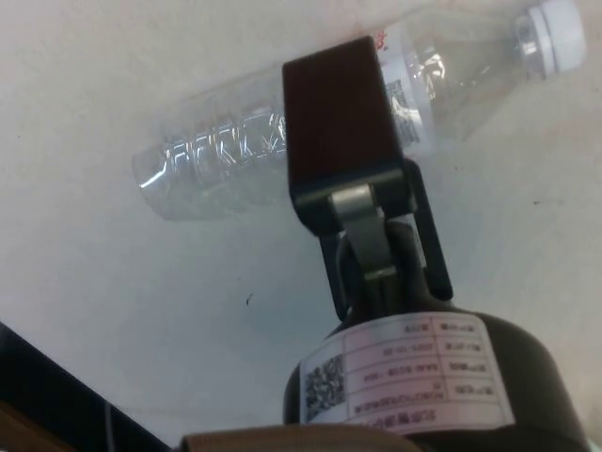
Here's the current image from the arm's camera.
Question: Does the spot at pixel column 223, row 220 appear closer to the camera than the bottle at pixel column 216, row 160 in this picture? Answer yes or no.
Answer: no

